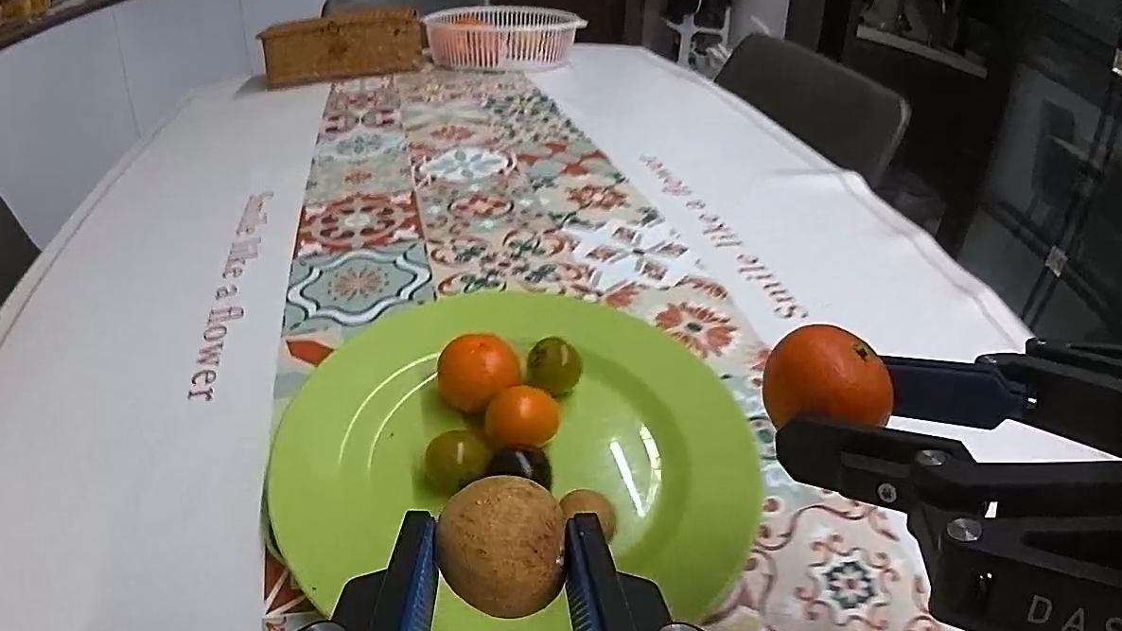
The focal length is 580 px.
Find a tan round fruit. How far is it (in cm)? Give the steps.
Location: (504, 526)
Opposite edges: (500, 476), (500, 617)
Size in the image = 617 - 476 = 141 px
True size ~ 2.8 cm
Distance from the camera = focal length * true size / size in the image = 580 * 2.8 / 141 = 11.5 cm
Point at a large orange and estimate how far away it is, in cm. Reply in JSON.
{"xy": [819, 368], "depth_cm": 13.7}
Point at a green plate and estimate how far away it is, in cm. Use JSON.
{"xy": [651, 428], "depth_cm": 27.7}
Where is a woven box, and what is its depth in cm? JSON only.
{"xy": [377, 40], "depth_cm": 77.9}
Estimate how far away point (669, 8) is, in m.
1.76
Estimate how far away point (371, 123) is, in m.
0.63
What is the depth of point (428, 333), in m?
0.31
